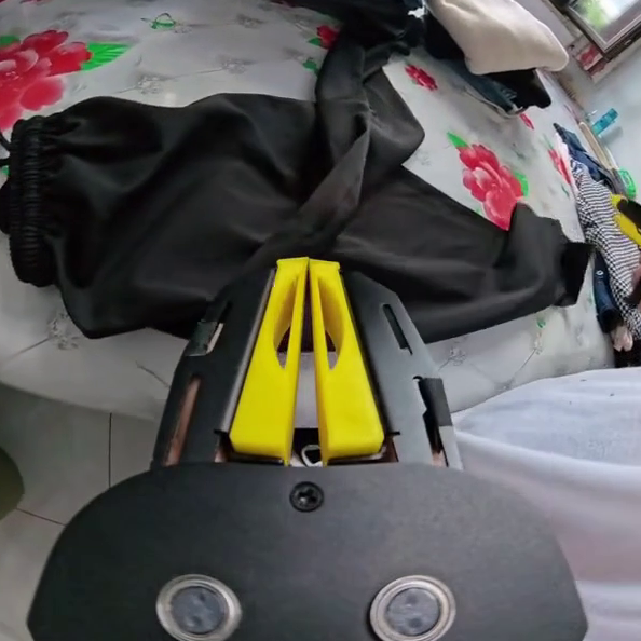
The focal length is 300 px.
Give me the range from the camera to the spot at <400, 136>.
About 35.1 cm
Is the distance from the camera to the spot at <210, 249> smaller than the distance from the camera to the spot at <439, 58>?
Yes
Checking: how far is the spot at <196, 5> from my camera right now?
About 27.5 cm
